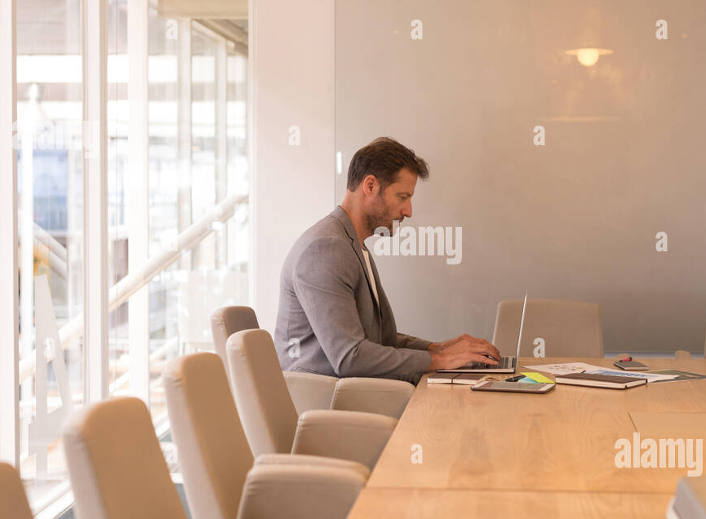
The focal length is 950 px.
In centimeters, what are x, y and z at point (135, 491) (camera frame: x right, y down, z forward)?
(-43, 47, 192)

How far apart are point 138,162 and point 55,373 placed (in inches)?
51.6

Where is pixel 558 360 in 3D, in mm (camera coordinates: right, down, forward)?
(858, 421, 3899)

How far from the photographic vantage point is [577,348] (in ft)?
14.3

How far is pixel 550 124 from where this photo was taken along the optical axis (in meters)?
5.07

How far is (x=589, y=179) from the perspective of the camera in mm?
5048

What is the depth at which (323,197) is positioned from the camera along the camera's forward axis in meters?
5.31

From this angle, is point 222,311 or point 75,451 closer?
point 75,451

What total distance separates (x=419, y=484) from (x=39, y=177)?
3360 millimetres

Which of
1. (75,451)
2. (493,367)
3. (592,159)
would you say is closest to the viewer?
(75,451)

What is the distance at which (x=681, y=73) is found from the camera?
496 centimetres

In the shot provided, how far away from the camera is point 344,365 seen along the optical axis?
136 inches

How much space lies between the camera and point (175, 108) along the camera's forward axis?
5.59 metres

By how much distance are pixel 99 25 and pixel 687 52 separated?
3177 mm

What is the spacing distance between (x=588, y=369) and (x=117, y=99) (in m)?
3.21

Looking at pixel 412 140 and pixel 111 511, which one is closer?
pixel 111 511

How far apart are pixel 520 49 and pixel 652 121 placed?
2.65 feet

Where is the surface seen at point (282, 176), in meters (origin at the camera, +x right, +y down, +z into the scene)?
(-0.39, -0.46, 5.33)

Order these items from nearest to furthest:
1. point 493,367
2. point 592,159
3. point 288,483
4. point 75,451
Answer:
point 75,451 → point 288,483 → point 493,367 → point 592,159

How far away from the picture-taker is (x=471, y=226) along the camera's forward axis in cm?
516

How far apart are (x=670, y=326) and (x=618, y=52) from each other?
1494 mm

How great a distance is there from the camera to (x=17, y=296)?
4.51m

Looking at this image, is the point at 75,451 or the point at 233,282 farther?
the point at 233,282
